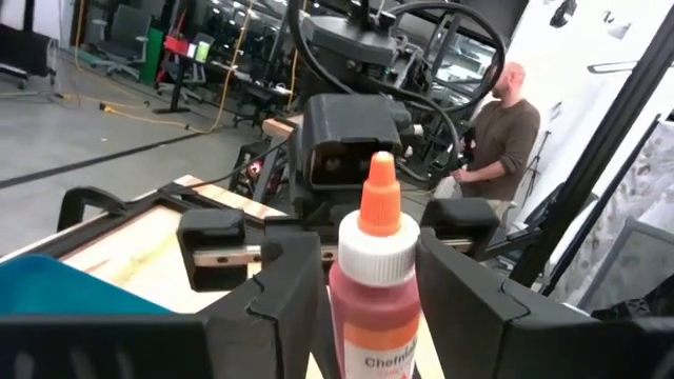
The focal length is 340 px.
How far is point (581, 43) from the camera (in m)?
3.413
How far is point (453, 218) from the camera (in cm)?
20.0
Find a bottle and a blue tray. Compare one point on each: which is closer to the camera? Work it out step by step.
Bottle: pixel (373, 280), depth ≈ 10.2 cm
Blue tray: pixel (45, 288), depth ≈ 37.2 cm
Compare the depths: 10.2 < 37.2
Closer: bottle
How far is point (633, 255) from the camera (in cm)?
120.5
